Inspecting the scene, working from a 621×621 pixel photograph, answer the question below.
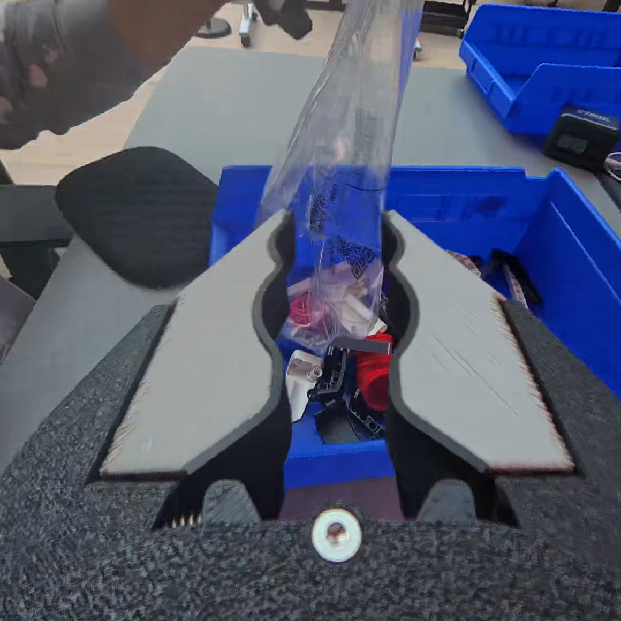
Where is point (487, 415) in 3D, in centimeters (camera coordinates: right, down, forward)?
(2.9, 1.6, 7.1)

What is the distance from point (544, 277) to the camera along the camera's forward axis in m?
0.363

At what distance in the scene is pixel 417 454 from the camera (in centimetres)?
7.5

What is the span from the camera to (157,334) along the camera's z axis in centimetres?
8.9

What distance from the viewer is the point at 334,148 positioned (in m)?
0.128

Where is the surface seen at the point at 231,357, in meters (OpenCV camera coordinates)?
(-0.014, 0.008, 0.084)

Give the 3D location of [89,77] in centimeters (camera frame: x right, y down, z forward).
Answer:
(-19.0, -20.4, 36.4)

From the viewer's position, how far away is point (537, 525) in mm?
58

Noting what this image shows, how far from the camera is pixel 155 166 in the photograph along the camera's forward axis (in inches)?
17.25

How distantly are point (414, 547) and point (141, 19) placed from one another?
408 millimetres

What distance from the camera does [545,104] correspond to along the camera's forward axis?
1.672 ft

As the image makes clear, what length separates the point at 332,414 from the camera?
31.5cm

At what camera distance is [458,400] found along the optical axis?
7.4 cm
